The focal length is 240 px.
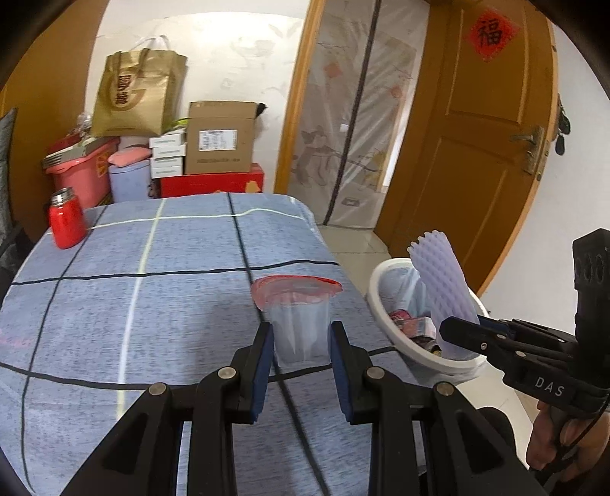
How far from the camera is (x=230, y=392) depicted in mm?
71

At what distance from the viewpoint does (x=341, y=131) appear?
1.191 m

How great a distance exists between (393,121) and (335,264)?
4.453 feet

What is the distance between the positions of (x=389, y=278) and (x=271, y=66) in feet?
3.007

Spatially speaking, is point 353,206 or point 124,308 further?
point 353,206

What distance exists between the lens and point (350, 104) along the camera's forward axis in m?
1.093

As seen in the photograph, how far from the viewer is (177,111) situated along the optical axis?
27.12 inches

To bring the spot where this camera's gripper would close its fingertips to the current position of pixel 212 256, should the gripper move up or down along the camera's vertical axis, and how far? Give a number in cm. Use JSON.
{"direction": "up", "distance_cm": 5.0}

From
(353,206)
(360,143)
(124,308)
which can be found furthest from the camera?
(353,206)

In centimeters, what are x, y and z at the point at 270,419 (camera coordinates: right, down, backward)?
(-2.7, 12.8, -16.6)

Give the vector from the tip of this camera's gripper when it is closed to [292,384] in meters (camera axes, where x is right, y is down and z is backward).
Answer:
(-0.009, 0.073, -0.067)

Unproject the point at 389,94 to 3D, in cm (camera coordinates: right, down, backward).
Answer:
(53.9, -106.3, -108.1)

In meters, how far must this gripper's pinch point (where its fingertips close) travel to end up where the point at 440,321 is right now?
0.108

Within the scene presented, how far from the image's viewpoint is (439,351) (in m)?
0.283

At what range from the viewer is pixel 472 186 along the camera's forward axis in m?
0.730

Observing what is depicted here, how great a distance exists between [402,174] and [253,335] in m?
1.453

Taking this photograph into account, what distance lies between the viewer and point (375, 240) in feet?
5.246

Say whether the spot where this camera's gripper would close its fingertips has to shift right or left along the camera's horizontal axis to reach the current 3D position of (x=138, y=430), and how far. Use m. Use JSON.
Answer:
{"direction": "left", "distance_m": 0.048}

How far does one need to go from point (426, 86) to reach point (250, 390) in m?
1.633

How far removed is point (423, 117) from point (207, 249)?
1.420 m

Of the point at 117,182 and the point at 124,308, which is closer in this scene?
the point at 124,308

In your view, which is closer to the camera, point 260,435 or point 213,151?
point 260,435

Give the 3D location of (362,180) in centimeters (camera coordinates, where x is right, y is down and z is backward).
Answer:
(39.9, -57.0, -144.1)

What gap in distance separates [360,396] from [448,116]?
1.326m

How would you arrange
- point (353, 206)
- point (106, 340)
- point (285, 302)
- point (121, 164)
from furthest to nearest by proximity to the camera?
point (353, 206)
point (121, 164)
point (106, 340)
point (285, 302)

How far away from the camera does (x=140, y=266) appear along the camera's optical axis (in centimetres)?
27.9

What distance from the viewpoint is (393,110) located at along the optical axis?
1156 mm
